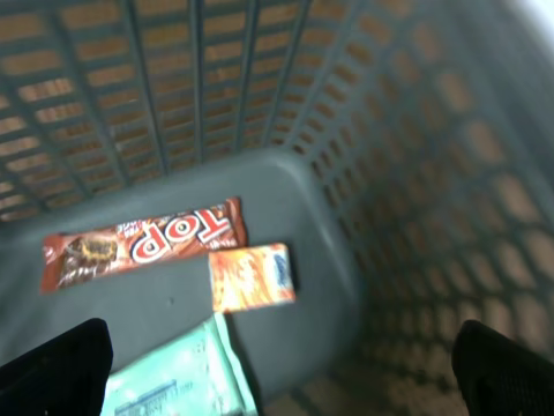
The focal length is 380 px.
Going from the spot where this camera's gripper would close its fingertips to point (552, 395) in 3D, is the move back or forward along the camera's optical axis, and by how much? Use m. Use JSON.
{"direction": "back", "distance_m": 0.033}

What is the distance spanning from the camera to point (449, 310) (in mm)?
274

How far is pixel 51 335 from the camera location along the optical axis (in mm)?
320

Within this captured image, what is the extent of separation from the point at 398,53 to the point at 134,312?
0.300 metres

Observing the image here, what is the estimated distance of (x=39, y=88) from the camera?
0.212m

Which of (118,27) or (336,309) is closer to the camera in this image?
(118,27)

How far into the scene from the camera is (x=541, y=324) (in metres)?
0.212

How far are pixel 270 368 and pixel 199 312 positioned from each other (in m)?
0.083

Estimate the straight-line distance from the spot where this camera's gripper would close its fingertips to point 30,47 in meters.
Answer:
0.192

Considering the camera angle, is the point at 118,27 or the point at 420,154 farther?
the point at 420,154

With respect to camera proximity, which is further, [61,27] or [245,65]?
[245,65]

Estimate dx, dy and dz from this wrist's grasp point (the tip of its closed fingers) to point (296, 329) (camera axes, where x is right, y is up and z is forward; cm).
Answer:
(1.9, -8.3, 26.3)

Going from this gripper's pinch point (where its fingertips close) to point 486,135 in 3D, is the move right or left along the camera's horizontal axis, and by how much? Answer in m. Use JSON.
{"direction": "right", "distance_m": 0.121}

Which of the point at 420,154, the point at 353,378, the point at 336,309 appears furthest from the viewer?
the point at 336,309

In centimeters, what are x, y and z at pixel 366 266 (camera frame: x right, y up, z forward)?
(8.8, -5.7, 36.8)

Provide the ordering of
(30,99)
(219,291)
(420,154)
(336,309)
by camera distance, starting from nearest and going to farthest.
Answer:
(30,99) < (420,154) < (219,291) < (336,309)

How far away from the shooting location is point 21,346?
313mm

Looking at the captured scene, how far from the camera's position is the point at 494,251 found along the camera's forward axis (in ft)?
0.755

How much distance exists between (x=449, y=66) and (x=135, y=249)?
28.4 centimetres

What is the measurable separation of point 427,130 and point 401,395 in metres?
0.182

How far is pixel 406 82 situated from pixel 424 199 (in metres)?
0.085

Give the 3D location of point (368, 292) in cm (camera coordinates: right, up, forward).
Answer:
(9.1, -8.4, 37.0)

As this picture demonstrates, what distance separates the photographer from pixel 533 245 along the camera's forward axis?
0.204 meters

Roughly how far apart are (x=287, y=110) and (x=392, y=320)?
0.213m

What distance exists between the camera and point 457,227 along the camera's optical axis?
25.4cm

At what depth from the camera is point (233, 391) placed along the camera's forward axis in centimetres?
31.7

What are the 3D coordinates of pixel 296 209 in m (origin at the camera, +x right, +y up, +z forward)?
(0.020, -0.002, 0.398)
